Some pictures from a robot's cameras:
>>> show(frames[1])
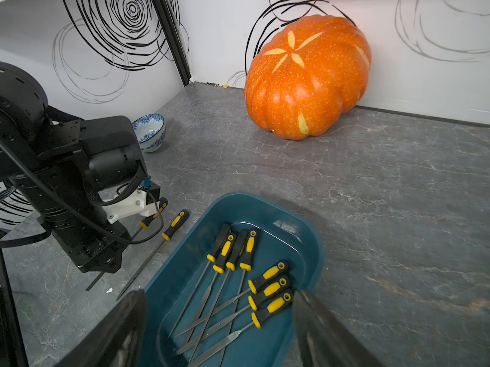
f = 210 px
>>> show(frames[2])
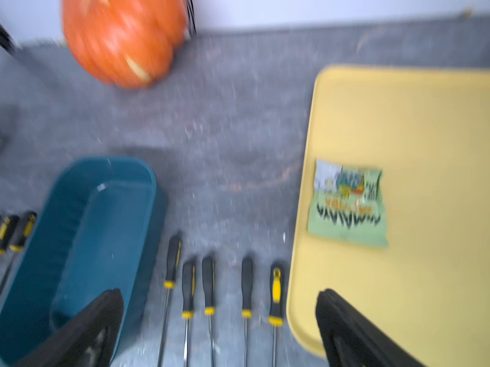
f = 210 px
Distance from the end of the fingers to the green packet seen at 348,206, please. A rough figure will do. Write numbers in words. twenty-four centimetres
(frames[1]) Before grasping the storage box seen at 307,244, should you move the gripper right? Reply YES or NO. YES
